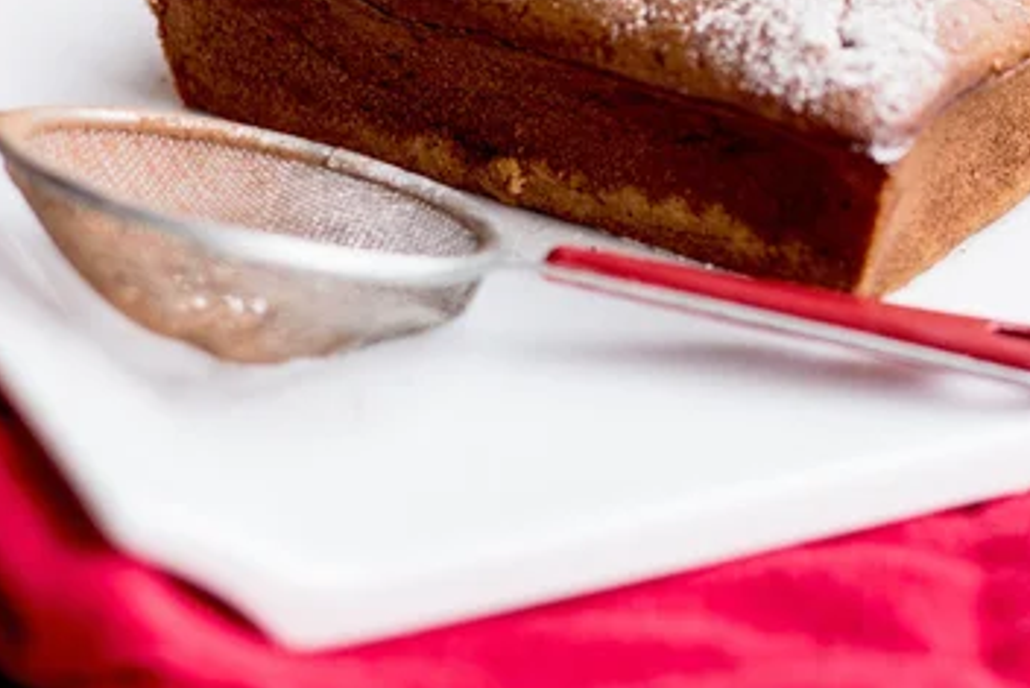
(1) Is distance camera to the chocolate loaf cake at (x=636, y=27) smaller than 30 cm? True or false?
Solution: False
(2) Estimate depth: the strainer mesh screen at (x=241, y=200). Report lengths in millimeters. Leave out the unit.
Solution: 544
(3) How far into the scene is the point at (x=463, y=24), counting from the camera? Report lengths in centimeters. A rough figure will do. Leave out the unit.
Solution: 55
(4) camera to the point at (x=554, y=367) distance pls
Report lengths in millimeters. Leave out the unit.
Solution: 526
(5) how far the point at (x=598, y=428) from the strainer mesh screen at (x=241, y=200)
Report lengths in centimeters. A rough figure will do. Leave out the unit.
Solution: 8
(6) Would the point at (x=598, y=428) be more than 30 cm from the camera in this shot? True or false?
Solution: True
